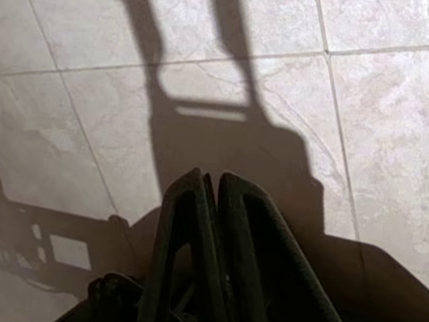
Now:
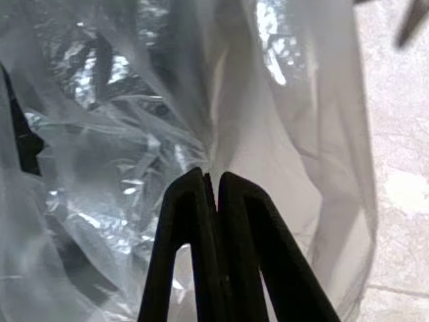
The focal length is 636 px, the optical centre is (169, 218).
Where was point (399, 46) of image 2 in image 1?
out of view
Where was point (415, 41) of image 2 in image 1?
out of view
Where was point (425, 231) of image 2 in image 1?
out of view
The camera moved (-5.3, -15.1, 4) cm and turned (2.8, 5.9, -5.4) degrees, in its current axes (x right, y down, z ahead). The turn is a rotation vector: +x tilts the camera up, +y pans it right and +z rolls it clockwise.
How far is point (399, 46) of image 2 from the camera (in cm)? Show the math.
Match in image 1: out of view, so can't triangulate
Estimated depth ≈ 38.8 cm
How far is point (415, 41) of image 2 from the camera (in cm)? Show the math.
Match in image 1: out of view, so can't triangulate
Estimated depth ≈ 38.2 cm
